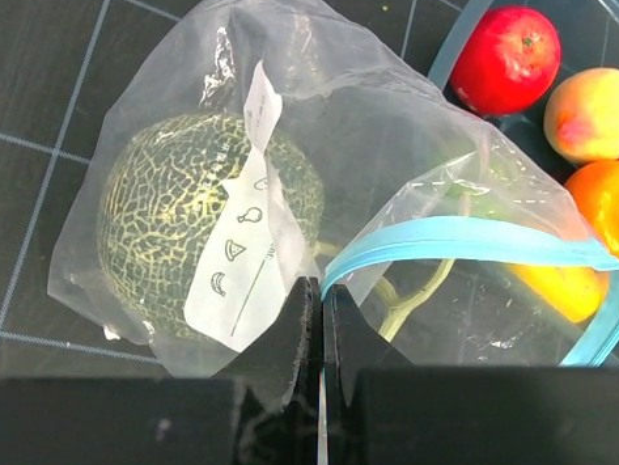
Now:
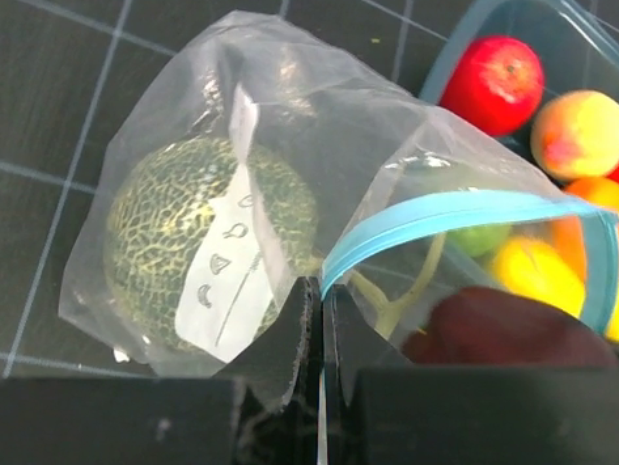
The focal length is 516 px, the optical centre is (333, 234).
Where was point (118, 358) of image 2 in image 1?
[108, 336]
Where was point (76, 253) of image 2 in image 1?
[65, 226]
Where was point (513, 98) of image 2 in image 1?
[529, 74]
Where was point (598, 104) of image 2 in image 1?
[616, 82]
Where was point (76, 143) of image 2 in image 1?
[65, 109]
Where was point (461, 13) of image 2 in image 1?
out of view
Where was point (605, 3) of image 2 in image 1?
out of view
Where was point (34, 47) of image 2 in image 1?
[20, 4]
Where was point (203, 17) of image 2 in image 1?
out of view
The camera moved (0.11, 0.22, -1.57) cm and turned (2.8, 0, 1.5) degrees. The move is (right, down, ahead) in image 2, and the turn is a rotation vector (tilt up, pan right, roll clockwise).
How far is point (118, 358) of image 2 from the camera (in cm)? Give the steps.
Match in image 1: (108, 336)
Lens distortion: small
Without the rotation = (108, 336) rotated by (-2.8, 0, -1.5) degrees = (109, 368)
Disparity in y = 368 − 358 = 10 px
Pixels from centre = 368 − 234 = 134 px
Depth = (focal length × move down − pixels from centre × move ahead) / disparity = (516 × 0.22 − 134 × (-1.57)) / 10 = (113.52 − (-210.38)) / 10 = 323.9 / 10 = 32.4 cm
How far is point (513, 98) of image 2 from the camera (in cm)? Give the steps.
Match in image 1: (529, 74)
Lens distortion: small
Without the rotation = (529, 74) rotated by (-2.8, 0, -1.5) degrees = (522, 96)
Disparity in x = 522 − 513 = 9 px, too small to triangulate
Depth ≈ 38.6 cm
